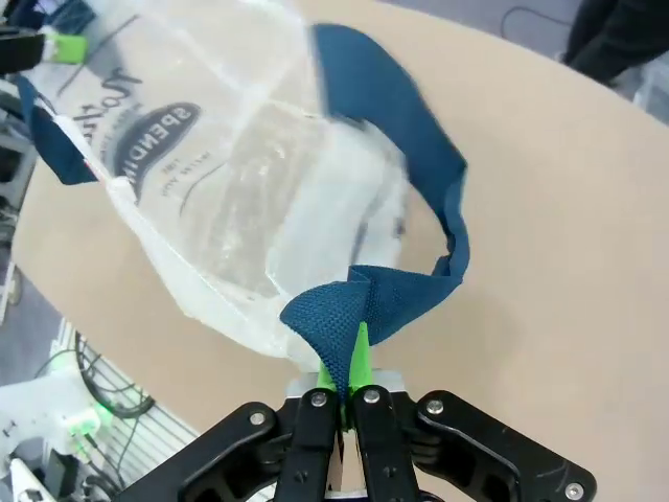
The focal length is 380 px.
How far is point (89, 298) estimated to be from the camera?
50.1 cm

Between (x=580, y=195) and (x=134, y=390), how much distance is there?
0.785 metres

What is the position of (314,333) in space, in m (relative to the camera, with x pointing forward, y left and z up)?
(0.124, 0.007, -0.025)

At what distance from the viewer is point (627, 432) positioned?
31.0 cm

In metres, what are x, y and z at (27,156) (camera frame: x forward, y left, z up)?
(1.926, 2.132, 0.711)

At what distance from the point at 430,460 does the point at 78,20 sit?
1.259 ft

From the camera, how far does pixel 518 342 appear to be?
0.358m

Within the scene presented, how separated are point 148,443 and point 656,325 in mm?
843

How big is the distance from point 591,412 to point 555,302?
0.137 m

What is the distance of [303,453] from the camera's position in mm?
83

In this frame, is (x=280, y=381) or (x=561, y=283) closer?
(x=561, y=283)

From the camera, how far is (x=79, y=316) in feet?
1.661

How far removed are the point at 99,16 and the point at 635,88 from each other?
1.728 meters

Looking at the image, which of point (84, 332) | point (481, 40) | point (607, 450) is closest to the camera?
point (607, 450)

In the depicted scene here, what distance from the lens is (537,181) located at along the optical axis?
1.200 ft

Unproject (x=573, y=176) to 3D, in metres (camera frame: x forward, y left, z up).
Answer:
(0.356, -0.264, 0.092)

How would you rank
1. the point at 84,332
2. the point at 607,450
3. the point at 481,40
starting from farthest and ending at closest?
the point at 84,332, the point at 481,40, the point at 607,450

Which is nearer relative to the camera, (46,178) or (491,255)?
(491,255)

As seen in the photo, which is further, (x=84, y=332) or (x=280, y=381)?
(x=84, y=332)

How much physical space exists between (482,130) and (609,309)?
0.805ft

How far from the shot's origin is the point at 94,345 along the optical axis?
495mm

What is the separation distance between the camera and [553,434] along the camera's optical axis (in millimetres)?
336

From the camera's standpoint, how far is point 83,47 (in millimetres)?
240
